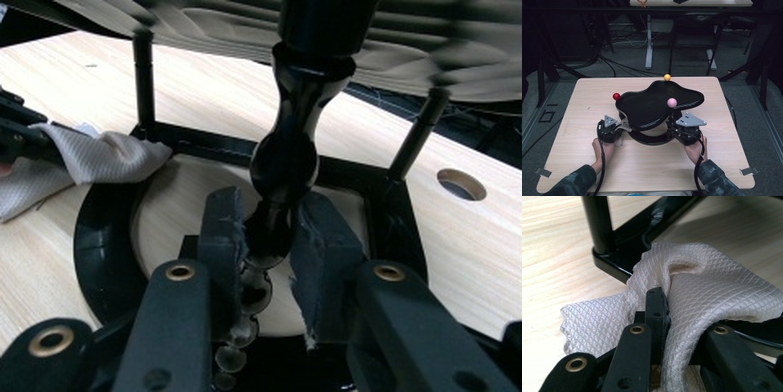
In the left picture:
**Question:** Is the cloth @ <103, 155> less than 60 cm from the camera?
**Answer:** yes

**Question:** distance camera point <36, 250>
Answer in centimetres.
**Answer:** About 23.9 cm from the camera.

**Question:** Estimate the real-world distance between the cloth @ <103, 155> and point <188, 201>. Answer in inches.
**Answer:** Best guess: 3.0 in.

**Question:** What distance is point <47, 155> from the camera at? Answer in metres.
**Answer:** I'd say 0.246 m.

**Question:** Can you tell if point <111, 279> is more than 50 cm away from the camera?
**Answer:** no

